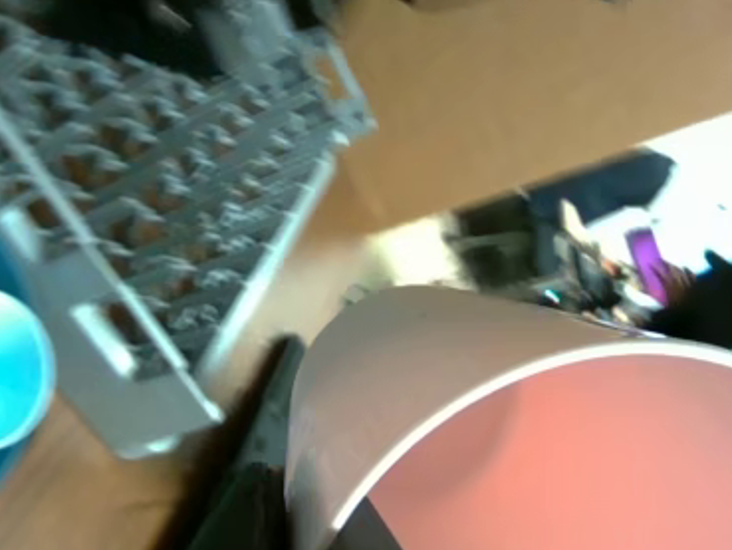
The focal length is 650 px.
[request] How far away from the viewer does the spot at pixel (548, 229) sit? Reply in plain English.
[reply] The z-distance from the camera to the spot at pixel (548, 229) is 362.6 cm.
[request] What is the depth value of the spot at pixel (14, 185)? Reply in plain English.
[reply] Looking through the camera, the spot at pixel (14, 185) is about 33.4 cm away.
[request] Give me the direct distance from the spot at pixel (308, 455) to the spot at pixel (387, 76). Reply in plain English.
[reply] The spot at pixel (387, 76) lies at a distance from the spot at pixel (308, 455) of about 82.1 cm.
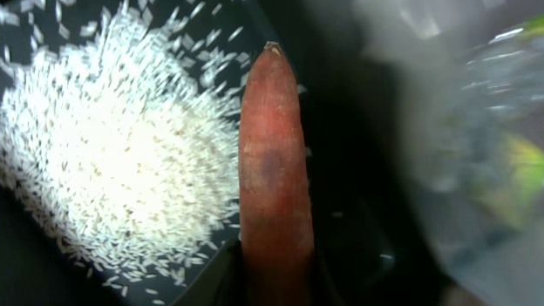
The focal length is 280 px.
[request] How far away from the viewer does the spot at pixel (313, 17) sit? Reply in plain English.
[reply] The z-distance from the camera to the spot at pixel (313, 17) is 16.4 cm.
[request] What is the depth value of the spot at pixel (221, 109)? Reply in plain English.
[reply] Looking through the camera, the spot at pixel (221, 109) is about 16.3 cm away.
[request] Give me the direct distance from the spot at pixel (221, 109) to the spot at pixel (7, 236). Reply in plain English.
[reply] The spot at pixel (7, 236) lies at a distance from the spot at pixel (221, 109) of about 12.7 cm.
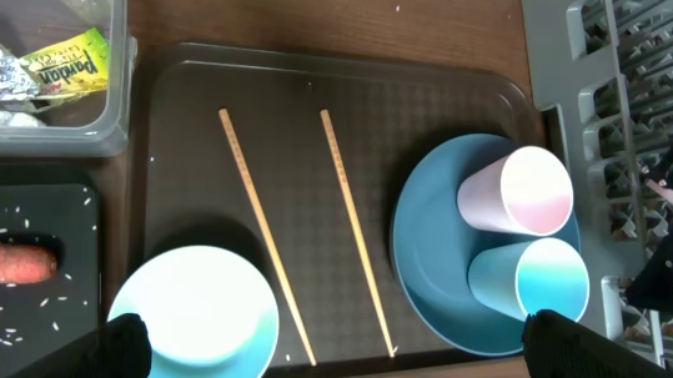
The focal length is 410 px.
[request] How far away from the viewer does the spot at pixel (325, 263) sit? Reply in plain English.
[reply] The z-distance from the camera to the spot at pixel (325, 263) is 37.0 cm.
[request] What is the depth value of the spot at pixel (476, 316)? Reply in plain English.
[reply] Looking through the camera, the spot at pixel (476, 316) is about 39.1 cm away.
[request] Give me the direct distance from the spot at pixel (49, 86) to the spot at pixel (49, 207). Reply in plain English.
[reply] The spot at pixel (49, 207) lies at a distance from the spot at pixel (49, 86) of about 9.9 cm.
